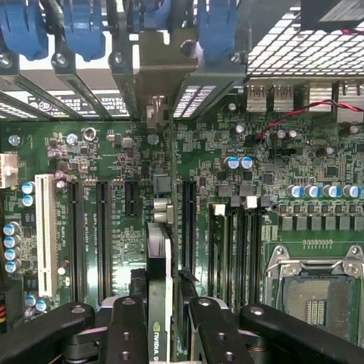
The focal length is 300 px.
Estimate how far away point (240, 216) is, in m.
0.215
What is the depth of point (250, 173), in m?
0.215
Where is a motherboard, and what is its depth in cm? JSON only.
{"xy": [110, 152], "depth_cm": 21.6}
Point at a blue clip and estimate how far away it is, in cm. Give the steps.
Pixel: (23, 26)
Opposite edges: (2, 34), (44, 24)
Apparent span = √((44 - 2)² + (34 - 24)²) = 43 px
Real span ≈ 1.3 cm
Depth = focal length · real span / apparent span = 300 · 1.3 / 43 = 9.1 cm
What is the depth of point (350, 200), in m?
0.216
